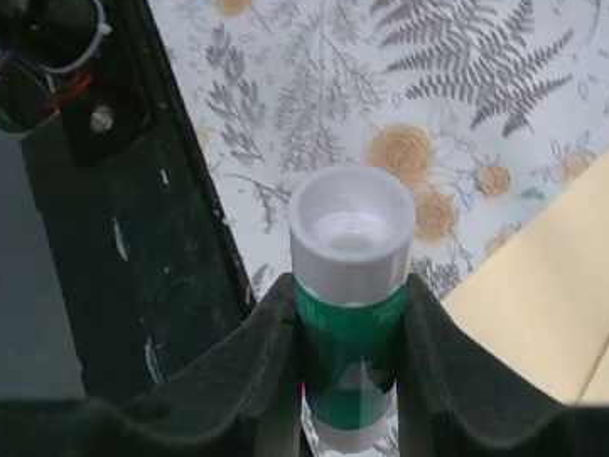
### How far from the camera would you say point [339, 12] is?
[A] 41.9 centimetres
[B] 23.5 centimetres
A

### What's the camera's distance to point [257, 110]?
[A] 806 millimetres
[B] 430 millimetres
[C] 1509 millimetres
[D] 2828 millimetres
B

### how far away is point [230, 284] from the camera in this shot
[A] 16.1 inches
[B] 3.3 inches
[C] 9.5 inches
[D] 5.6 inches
A

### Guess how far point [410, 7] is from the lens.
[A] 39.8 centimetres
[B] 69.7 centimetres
A

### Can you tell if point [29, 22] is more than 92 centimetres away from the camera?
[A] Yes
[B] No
B

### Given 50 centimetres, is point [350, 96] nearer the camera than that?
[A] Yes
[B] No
A

